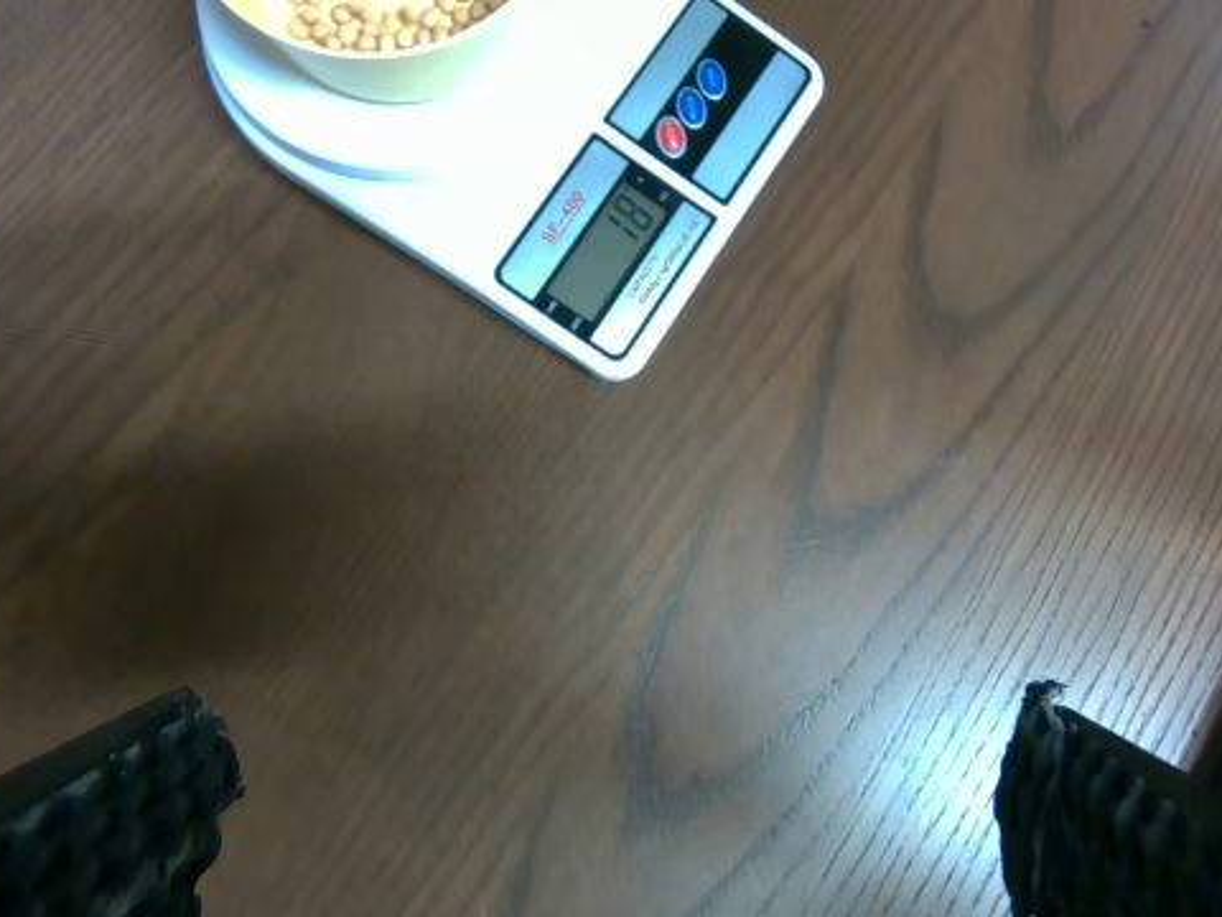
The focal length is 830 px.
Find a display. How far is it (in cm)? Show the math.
Position in the image: (625, 227)
Edges: (570, 306), (645, 197)
Size in the image = √((645 - 570)² + (306 - 197)²) = 132 px
Actual size ≈ 5.0 cm
Distance = focal length × actual size / size in the image = 830 × 5.0 / 132 = 31.4 cm
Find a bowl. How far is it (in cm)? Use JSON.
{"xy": [408, 75], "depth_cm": 25.4}
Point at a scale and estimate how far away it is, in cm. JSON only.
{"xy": [561, 182], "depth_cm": 30.1}
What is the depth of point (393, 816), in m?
0.28
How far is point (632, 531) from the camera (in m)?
0.30
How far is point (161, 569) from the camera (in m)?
0.29
